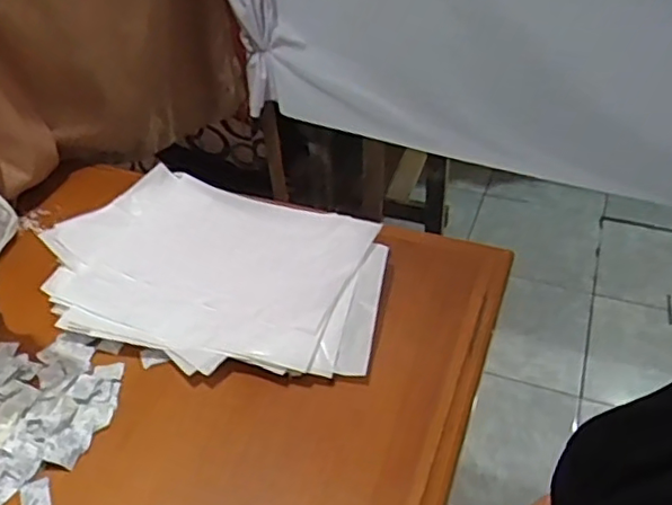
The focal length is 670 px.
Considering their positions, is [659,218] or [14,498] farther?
[659,218]

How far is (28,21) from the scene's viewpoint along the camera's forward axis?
3.097 feet

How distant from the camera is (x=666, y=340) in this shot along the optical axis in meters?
1.964

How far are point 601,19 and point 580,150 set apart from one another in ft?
1.013

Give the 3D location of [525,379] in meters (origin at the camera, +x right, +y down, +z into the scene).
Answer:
(0.506, 0.338, 1.785)

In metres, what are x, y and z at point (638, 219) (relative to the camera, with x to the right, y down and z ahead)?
(1.056, -0.116, 2.335)

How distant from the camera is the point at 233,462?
72.3 centimetres

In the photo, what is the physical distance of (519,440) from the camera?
165.7 cm

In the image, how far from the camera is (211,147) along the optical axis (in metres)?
2.234

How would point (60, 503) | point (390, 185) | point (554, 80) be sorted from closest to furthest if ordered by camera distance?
1. point (60, 503)
2. point (554, 80)
3. point (390, 185)

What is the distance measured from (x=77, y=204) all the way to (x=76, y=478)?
0.538 meters

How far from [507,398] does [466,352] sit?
96.3 cm

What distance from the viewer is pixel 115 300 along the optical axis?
86.6 cm

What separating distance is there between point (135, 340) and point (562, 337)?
1428mm

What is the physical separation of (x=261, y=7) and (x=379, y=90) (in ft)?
0.905

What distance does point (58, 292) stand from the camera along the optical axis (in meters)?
0.871

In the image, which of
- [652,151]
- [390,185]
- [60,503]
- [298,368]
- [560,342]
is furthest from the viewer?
[390,185]

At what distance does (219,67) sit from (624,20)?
2.585ft

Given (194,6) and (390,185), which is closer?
(194,6)

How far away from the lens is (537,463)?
63.01 inches

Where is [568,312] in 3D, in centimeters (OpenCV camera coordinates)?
(70.7, 18.3, 203.3)

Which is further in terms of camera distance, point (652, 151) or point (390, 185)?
point (390, 185)

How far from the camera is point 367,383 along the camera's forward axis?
79.2cm
